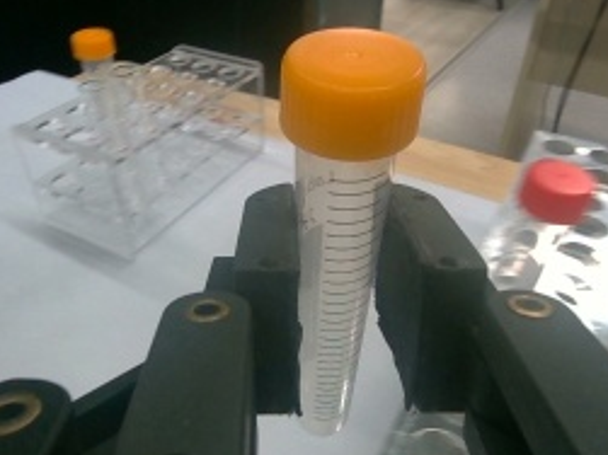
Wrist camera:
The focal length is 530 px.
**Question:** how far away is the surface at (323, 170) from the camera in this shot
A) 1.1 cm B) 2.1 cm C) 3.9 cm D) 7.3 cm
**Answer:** D)

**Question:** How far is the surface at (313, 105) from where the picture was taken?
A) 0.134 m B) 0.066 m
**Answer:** B)

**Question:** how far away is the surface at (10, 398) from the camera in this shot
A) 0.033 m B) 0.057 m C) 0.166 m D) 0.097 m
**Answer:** B)

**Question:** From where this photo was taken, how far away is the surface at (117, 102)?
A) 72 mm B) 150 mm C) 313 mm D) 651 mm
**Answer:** C)

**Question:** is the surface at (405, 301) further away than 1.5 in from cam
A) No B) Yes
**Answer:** B)

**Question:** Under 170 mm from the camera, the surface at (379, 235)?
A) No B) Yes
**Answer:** B)

